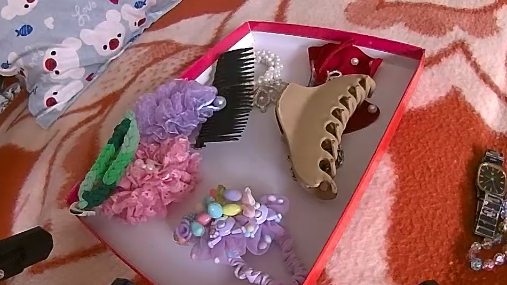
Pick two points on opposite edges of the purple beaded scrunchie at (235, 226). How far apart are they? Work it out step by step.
Actual span ≈ 5.5 cm
Edges: (233, 271), (265, 194)
Apparent span = √((265 − 233)² + (271 − 194)²) = 83 px
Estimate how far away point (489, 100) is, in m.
0.257
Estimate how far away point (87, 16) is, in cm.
37.3
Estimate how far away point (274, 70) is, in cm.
31.0
